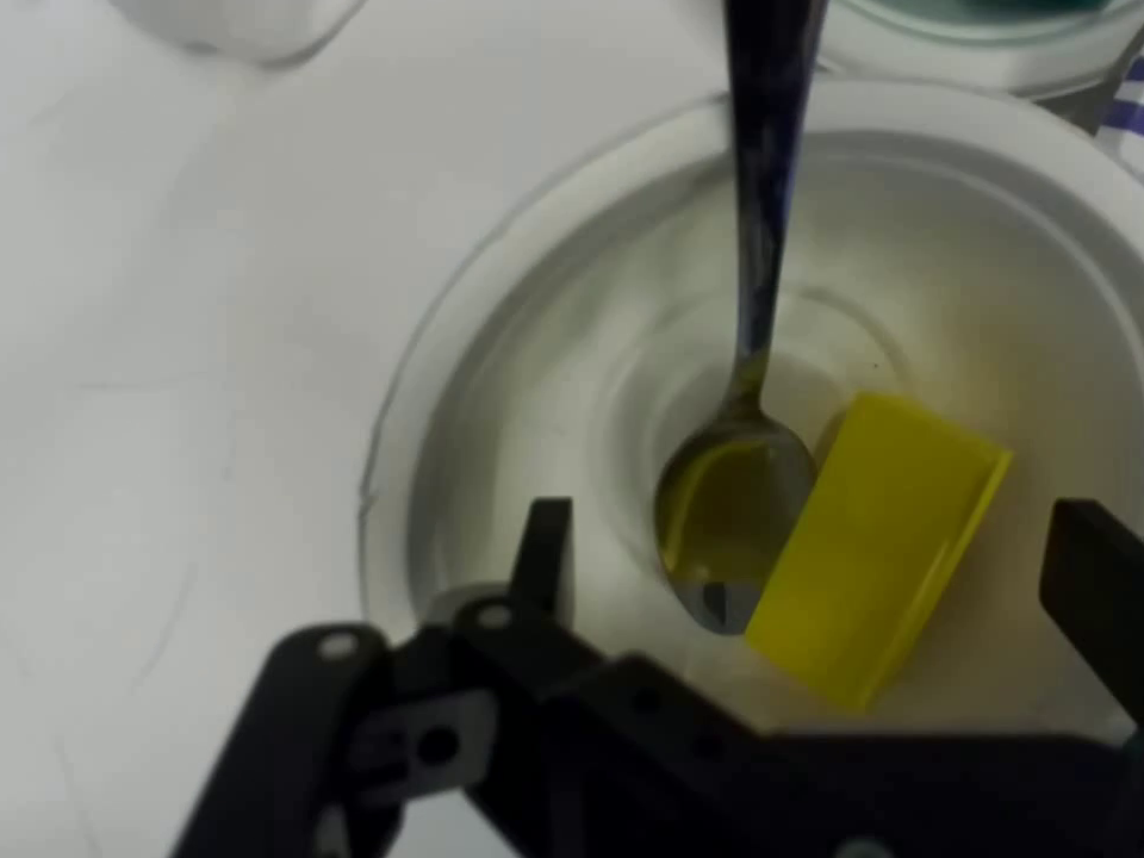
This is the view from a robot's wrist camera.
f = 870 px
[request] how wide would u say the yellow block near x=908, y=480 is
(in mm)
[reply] 30mm.
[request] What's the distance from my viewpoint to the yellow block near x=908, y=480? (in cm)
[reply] 17cm.
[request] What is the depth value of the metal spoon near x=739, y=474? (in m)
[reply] 0.18m.
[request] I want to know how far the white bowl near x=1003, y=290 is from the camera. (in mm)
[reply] 161mm.
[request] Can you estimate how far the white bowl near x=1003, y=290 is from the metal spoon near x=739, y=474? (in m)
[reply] 0.06m.
